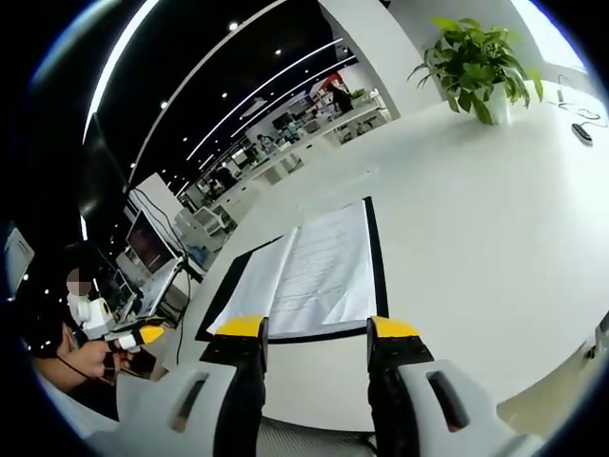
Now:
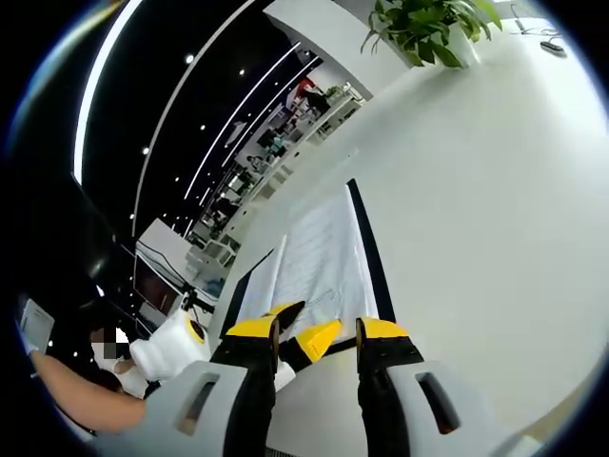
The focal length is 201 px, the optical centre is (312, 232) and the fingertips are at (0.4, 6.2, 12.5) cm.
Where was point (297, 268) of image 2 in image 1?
[307, 262]
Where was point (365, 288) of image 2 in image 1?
[369, 291]
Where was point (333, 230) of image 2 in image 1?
[346, 238]
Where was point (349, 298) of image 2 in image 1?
[354, 297]
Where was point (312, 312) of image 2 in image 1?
[319, 302]
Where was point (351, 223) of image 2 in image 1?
[364, 236]
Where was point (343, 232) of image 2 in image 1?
[355, 242]
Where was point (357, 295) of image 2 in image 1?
[361, 296]
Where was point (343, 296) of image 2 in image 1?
[349, 294]
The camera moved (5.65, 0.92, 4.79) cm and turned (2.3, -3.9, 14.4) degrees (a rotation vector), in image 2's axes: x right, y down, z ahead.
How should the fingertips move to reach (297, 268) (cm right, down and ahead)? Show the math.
In image 1: (307, 262)
Lens distortion: small
Without the rotation = (307, 262) rotated by (-2.3, 3.9, -14.4) degrees = (329, 269)
Shift in x = 329 - 297 = 32 px
Pixels from centre = 329 - 312 = 17 px
Depth = (focal length * move right - pixels from centre * move ahead) / shift = (201 * 5.65 - 17 * 4.79) / 32 = (1135.65 - 81.43) / 32 = 1054.22 / 32 = 32.9 cm
Right of the camera = (x - centre x) * depth / focal length = (297 - 312) * 32.9 / 201 = -2.5 cm
Down from the camera = (y - centre y) * depth / focal length = (268 - 232) * 32.9 / 201 = 5.9 cm
From the fingertips = (right, down, depth) - fingertips = (-2.5, 5.9, 32.9) - (0.4, 6.2, 12.5) = (-2.9, -0.3, 20.4) cm
Would the fingertips close on that exact spot? no
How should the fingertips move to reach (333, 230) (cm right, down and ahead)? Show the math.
In image 1: (346, 238)
Lens distortion: small
Without the rotation = (346, 238) rotated by (-2.3, 3.9, -14.4) degrees = (362, 236)
Shift in x = 362 - 333 = 29 px
Pixels from centre = 362 - 312 = 50 px
Depth = (focal length * move right - pixels from centre * move ahead) / shift = (201 * 5.65 - 50 * 4.79) / 29 = (1135.65 - 239.5) / 29 = 896.15 / 29 = 30.9 cm
Right of the camera = (x - centre x) * depth / focal length = (333 - 312) * 30.9 / 201 = 3.2 cm
Down from the camera = (y - centre y) * depth / focal length = (230 - 232) * 30.9 / 201 = -0.3 cm
From the fingertips = (right, down, depth) - fingertips = (3.2, -0.3, 30.9) - (0.4, 6.2, 12.5) = (2.8, -6.5, 18.4) cm
Would the fingertips close on that exact spot? no
